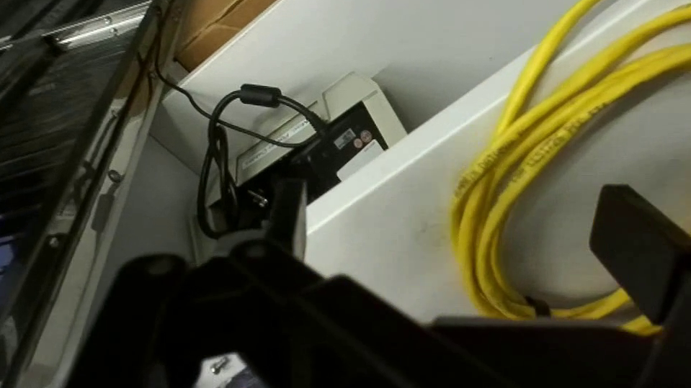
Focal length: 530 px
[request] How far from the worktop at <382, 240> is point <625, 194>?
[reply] Around 9.5 cm.
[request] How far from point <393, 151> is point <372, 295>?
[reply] Around 12.0 cm.
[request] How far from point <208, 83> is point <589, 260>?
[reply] Around 38.2 cm.
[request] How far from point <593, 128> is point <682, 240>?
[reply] Around 8.6 cm.
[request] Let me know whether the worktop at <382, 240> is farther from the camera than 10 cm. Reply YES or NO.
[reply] YES.
